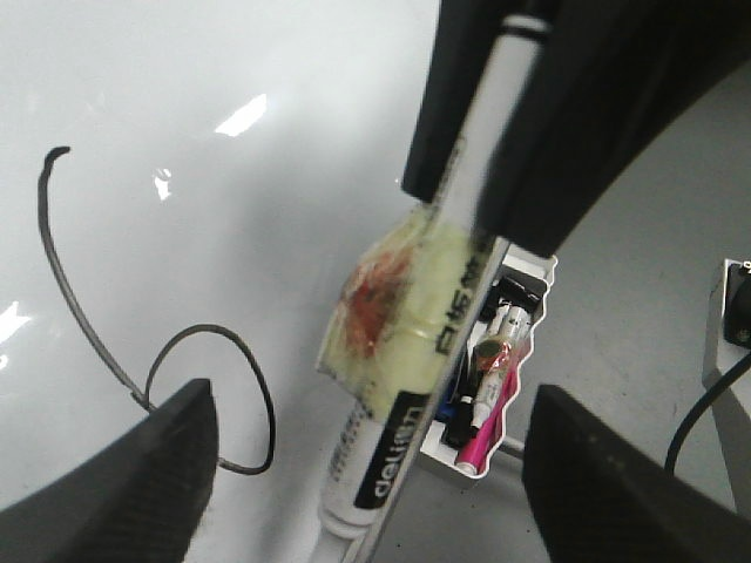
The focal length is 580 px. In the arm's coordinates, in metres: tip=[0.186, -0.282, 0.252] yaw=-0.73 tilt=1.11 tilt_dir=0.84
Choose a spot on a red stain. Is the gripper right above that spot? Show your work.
Red stain: pixel (373, 307)
Spot straight below the gripper: (374, 422)
Error right in the image ≈ -0.001 m
Error up in the image ≈ 0.013 m
Image right, in the arm's axes = (cos(yaw), sin(yaw)) = (cos(-0.73), sin(-0.73)) = (0.745, -0.667)
Image up, in the arm's axes = (-sin(yaw), cos(yaw)) = (0.667, 0.745)
Move = error right * image right + error up * image up = -0.001 * (0.745, -0.667) + 0.013 * (0.667, 0.745) = (0.008, 0.010) m
New position = tip + move = (0.186, -0.282) + (0.008, 0.010) = (0.194, -0.272) m
Length of the move = sqrt(0.008^2 + 0.010^2) = 0.013 m
Lined up (within 0.02 m)? 0.013 < 0.02, so yes
